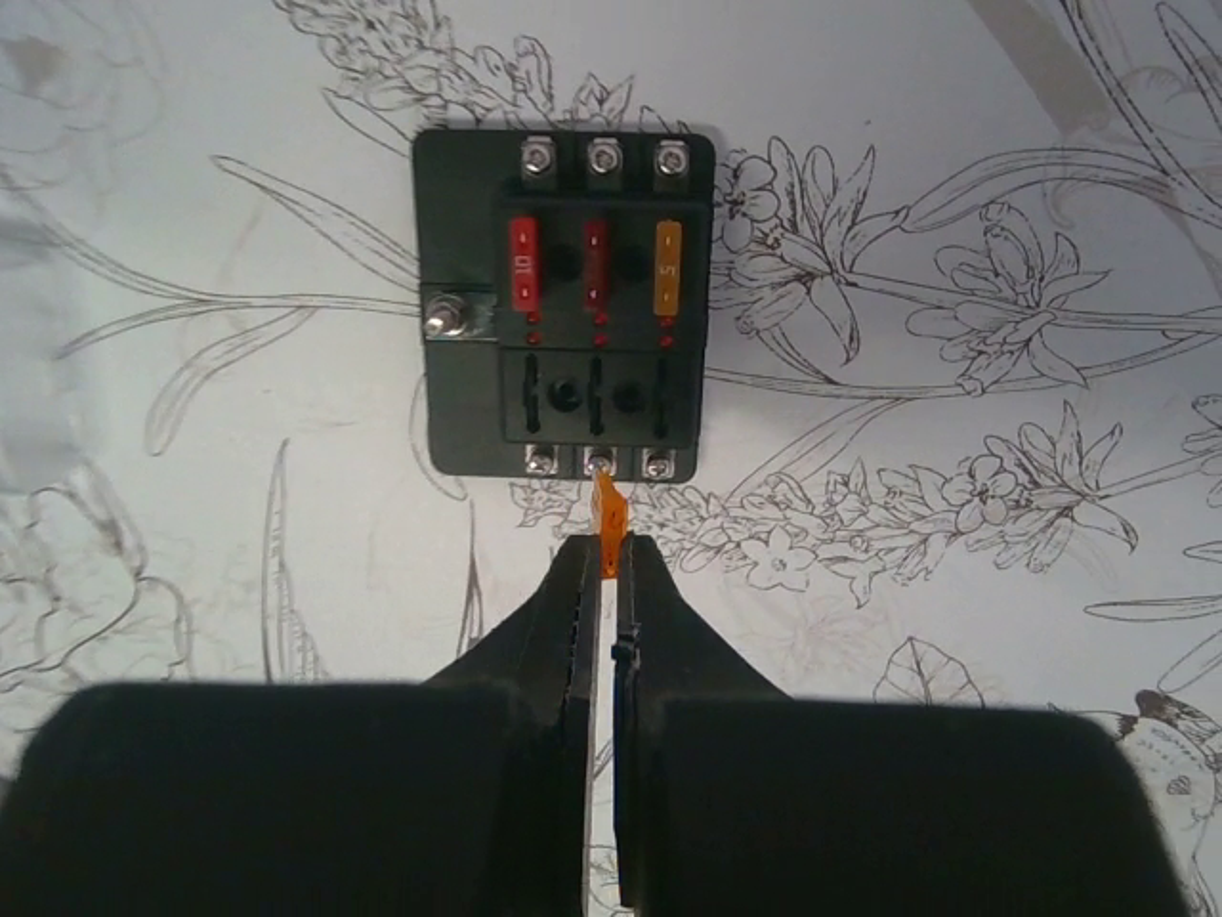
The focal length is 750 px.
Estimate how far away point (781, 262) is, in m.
0.18
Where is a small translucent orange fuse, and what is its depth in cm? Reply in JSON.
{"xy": [608, 507], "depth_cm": 14.3}
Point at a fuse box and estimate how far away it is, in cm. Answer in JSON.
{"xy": [566, 239], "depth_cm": 16.1}
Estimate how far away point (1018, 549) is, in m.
0.20
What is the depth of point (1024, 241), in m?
0.18
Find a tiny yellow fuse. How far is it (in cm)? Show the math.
Position in the image: (669, 256)
Edge pixels: (666, 316), (669, 220)
Span in pixels = sqrt((669 - 666)^2 + (316 - 220)^2) = 96 px
Physical span ≈ 1.9 cm
Depth = focal length * physical span / span in pixels = 750 * 1.9 / 96 = 14.8 cm
